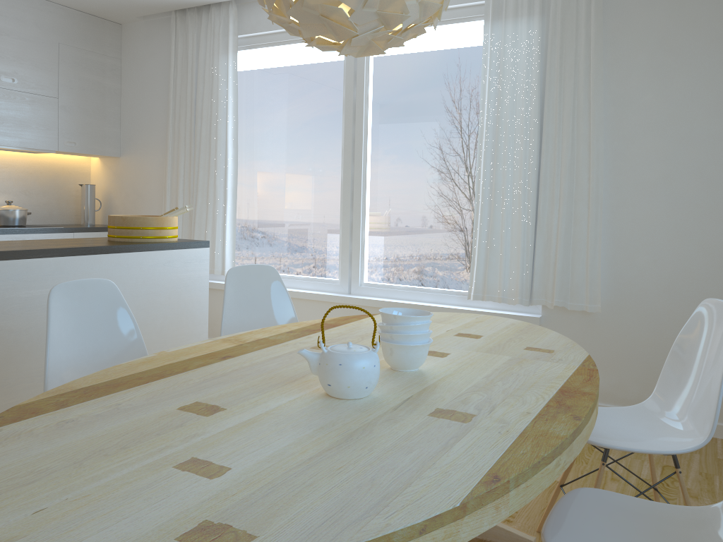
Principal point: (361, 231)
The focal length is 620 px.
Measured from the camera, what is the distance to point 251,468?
1050 mm

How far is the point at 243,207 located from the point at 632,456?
322 centimetres

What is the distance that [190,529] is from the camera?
33.4 inches

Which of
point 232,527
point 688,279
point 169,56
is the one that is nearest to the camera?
point 232,527

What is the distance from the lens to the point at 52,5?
487 cm

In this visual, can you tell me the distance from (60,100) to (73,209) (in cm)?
104

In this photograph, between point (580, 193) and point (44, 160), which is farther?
point (44, 160)

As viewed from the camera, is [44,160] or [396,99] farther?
[44,160]

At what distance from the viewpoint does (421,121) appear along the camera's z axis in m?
4.19

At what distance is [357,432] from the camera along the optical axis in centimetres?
123

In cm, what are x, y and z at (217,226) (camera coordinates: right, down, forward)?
(-111, -4, 481)

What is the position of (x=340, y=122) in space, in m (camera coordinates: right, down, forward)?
(-0.15, -0.78, 4.49)

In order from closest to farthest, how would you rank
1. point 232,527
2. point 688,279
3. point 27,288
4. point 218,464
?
point 232,527
point 218,464
point 27,288
point 688,279

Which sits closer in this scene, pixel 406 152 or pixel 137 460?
pixel 137 460

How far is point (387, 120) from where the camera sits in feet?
14.1

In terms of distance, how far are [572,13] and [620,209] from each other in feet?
3.77

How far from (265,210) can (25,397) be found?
242cm

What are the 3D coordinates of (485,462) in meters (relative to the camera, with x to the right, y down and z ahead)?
(0.22, 0.41, 1.10)

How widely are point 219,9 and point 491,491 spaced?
15.0 feet

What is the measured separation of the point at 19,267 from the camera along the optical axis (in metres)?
2.64

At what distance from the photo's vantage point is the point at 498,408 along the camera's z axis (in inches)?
55.2

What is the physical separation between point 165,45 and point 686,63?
3892 millimetres

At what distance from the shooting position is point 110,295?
2.20 meters
